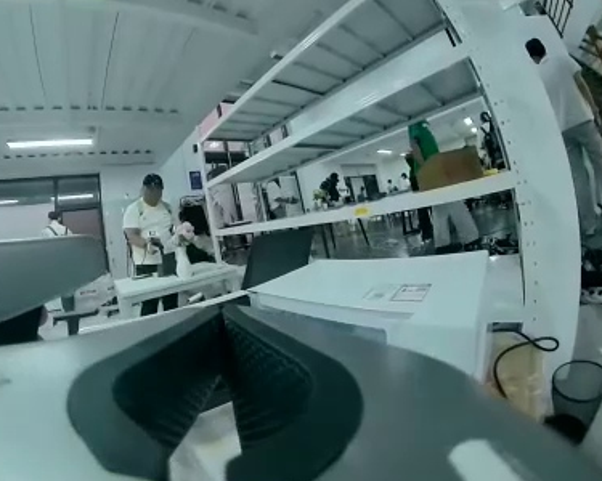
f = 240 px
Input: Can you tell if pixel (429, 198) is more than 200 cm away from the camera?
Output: No.
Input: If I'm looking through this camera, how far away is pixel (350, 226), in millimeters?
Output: 4231 mm.
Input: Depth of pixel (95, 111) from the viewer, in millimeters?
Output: 2079 mm.
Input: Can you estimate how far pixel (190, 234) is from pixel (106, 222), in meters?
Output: 3.375 m.
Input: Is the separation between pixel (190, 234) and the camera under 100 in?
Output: Yes.
